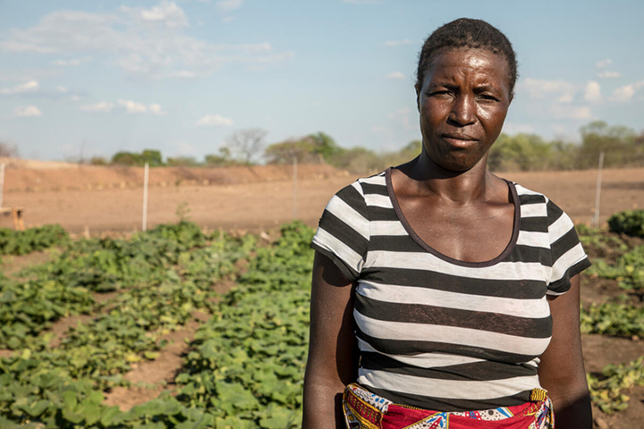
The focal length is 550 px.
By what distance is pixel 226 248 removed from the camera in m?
10.2

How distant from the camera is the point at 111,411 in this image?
115 inches

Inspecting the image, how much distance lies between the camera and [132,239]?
33.0 ft

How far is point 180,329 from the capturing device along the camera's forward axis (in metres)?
5.94

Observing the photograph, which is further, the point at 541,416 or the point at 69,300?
the point at 69,300

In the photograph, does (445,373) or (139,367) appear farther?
(139,367)

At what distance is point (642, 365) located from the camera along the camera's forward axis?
4418 millimetres

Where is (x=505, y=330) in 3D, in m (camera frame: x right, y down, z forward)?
(0.41, 0.26, 1.24)

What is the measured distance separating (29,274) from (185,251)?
2.56 metres

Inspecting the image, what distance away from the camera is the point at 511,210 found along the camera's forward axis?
138 centimetres

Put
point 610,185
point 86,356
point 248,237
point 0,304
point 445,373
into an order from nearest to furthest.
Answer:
point 445,373 < point 86,356 < point 0,304 < point 248,237 < point 610,185

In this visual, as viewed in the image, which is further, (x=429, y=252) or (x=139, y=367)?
(x=139, y=367)

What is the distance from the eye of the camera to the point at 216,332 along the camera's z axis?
16.6ft

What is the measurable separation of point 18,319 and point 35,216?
49.5 feet

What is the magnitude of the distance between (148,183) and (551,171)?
760 inches

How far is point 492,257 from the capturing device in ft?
4.23

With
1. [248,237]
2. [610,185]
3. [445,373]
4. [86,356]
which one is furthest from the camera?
[610,185]

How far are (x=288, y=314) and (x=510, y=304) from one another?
13.9 feet

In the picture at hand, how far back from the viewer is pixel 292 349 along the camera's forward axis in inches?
169

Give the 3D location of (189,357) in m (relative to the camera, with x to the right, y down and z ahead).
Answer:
(-1.09, 1.18, 4.49)

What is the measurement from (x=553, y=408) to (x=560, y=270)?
376 mm

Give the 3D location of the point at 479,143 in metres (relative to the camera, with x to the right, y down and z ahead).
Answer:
(0.39, -0.17, 1.34)

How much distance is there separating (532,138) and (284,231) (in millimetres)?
40024
